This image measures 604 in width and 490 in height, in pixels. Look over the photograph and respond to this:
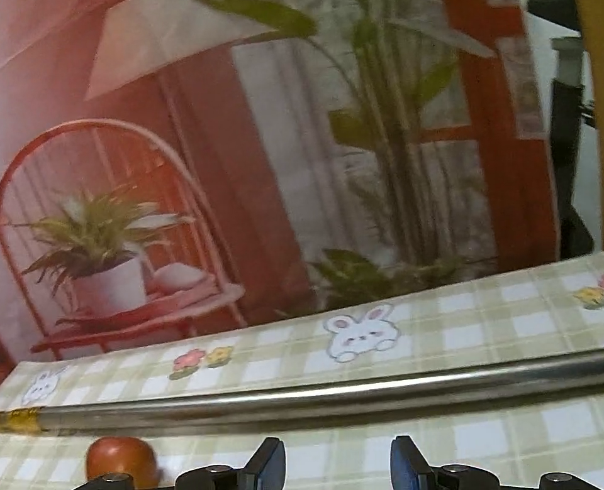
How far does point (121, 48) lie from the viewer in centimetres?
59.5

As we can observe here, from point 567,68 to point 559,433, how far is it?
73.4cm

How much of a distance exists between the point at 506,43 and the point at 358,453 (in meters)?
0.538

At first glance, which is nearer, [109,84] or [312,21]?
[312,21]

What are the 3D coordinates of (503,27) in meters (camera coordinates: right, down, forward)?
(0.255, -0.303, 0.541)

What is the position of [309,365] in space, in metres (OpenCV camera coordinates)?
(0.006, 0.113, 0.433)

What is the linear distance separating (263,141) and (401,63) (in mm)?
213

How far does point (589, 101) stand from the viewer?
738 mm

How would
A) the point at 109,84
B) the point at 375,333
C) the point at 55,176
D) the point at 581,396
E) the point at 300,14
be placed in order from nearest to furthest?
the point at 581,396 < the point at 375,333 < the point at 300,14 < the point at 109,84 < the point at 55,176

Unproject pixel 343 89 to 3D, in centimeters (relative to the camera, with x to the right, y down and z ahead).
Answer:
(5.1, -20.9, 60.3)

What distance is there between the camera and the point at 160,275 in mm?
743

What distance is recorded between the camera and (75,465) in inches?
15.67

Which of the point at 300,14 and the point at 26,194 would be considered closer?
the point at 300,14

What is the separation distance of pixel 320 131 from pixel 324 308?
0.279m

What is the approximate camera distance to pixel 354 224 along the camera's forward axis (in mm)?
679

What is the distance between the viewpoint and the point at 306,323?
509mm

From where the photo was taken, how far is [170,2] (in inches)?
22.28

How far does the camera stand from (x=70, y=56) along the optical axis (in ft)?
1.970

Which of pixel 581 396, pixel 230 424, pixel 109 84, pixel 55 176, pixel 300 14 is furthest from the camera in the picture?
pixel 55 176

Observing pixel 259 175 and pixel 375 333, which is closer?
pixel 375 333

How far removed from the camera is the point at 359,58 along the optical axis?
1.915 ft

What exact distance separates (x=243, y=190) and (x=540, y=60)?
606 mm

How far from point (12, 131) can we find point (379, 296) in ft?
2.146
